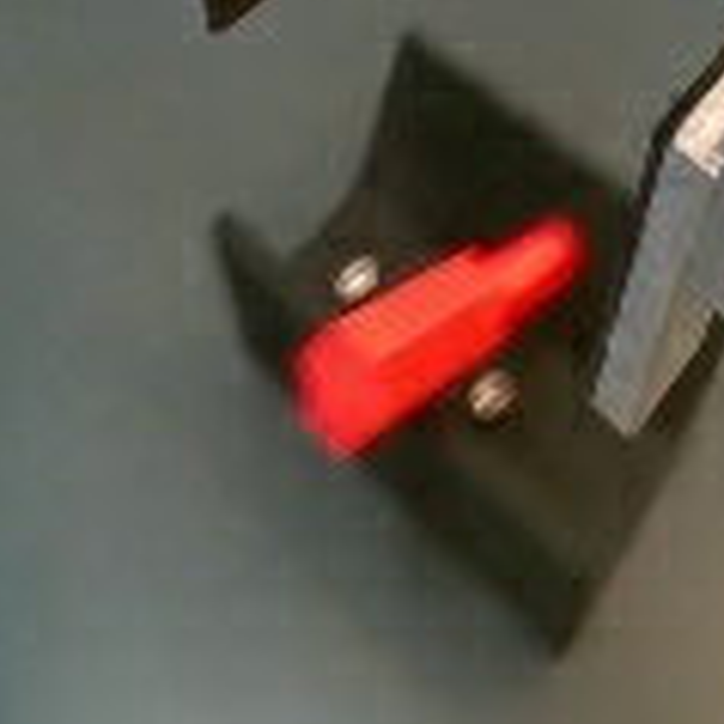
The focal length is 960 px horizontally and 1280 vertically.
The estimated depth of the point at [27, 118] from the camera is 13.7 in.
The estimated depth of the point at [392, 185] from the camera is 12.1 in.
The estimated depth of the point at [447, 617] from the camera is 10.4 in.
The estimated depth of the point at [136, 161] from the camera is 13.2 in.
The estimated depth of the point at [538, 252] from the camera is 10.4 in.
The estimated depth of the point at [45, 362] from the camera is 12.0 in.
